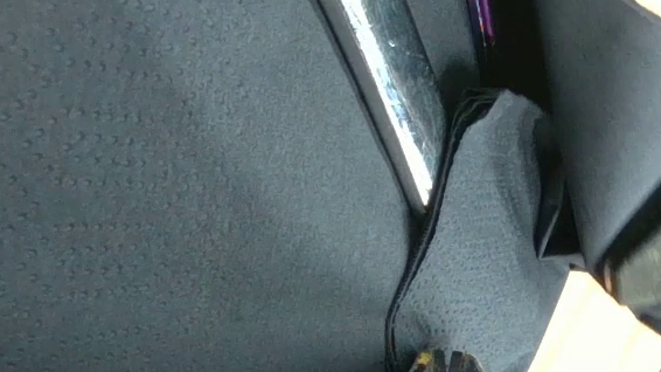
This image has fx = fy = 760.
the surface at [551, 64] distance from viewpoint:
14.1 cm
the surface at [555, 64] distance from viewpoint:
13.9 cm
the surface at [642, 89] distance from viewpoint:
12.9 cm
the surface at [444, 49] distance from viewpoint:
13.3 cm
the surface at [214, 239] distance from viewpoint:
10.0 cm
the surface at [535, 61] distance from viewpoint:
14.7 cm
